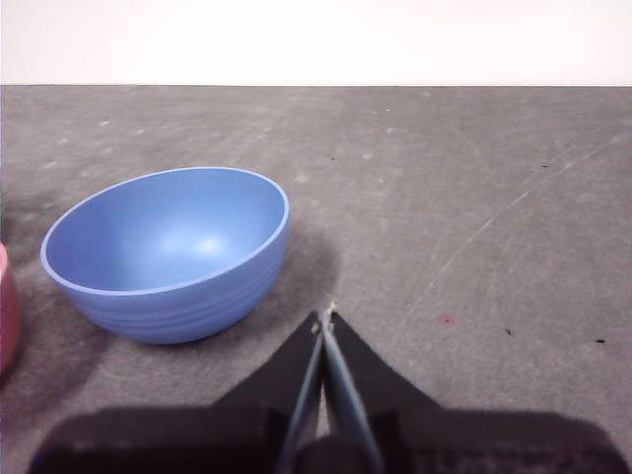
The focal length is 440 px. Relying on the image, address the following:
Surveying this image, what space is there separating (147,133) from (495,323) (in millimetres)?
523

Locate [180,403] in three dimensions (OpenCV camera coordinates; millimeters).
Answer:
(-82, 95, 254)

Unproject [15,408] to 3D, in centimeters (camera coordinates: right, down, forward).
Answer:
(-17.8, 10.0, 25.7)

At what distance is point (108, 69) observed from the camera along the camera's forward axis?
2.765ft

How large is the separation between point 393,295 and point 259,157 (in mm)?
285

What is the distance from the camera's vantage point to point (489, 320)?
29.2 centimetres

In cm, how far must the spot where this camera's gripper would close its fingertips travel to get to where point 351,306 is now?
18.1

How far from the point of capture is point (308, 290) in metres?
0.328

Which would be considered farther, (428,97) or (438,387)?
(428,97)

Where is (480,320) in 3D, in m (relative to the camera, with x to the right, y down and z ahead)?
(0.103, 0.056, 0.293)

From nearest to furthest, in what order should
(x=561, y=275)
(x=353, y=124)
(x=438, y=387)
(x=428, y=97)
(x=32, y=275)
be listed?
(x=438, y=387) < (x=561, y=275) < (x=32, y=275) < (x=353, y=124) < (x=428, y=97)

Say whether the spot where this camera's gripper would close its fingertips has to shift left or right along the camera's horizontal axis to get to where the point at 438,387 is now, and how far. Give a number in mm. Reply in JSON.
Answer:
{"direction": "right", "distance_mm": 65}

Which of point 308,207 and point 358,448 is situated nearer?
point 358,448

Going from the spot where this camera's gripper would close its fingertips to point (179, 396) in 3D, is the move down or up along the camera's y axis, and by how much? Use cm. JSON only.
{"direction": "down", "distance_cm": 6.7}

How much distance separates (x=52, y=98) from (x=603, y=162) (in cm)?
85.5

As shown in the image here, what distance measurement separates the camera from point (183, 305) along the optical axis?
24.2cm

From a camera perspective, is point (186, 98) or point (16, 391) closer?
point (16, 391)

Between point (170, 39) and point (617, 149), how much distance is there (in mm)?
707

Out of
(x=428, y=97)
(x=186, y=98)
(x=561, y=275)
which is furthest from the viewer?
(x=186, y=98)

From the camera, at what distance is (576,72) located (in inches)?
26.88

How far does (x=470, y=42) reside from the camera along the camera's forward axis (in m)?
0.692

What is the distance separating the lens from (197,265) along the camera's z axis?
0.344 meters

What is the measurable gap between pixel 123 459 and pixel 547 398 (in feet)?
0.812

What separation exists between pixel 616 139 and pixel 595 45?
23.6cm

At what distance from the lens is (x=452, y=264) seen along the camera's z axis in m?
0.343

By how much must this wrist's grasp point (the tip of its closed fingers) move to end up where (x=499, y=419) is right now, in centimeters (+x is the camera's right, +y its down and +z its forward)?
(2.2, -0.3, -7.7)

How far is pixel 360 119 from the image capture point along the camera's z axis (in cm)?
61.7
